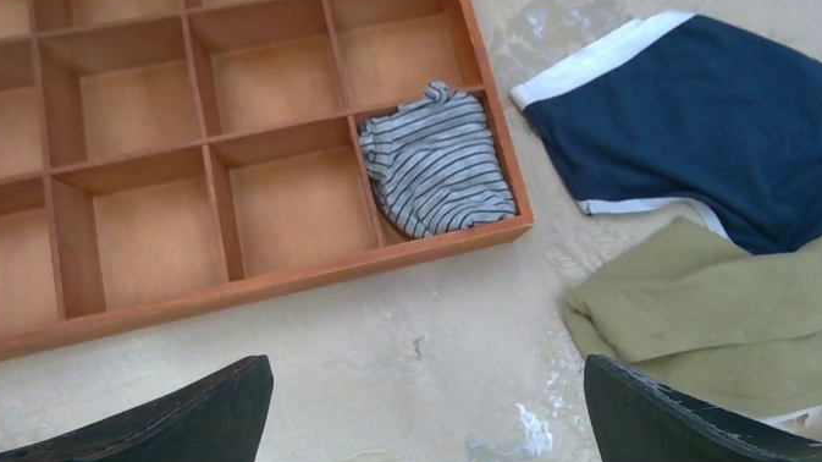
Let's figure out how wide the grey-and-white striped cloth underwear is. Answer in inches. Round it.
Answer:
Approx. 3 inches
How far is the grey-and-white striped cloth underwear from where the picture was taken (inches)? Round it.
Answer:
Approx. 12 inches
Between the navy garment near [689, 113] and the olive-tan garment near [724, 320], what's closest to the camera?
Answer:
The olive-tan garment
